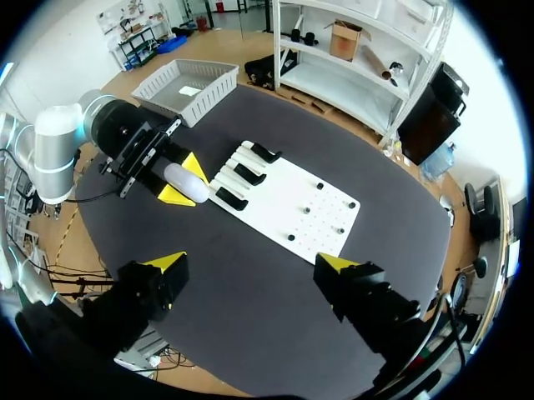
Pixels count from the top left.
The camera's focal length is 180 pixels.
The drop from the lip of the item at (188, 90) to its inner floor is 7.4 cm.
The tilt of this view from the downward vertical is 19 deg.
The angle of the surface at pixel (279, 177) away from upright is 90 deg.
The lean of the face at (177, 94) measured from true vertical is 89 deg.
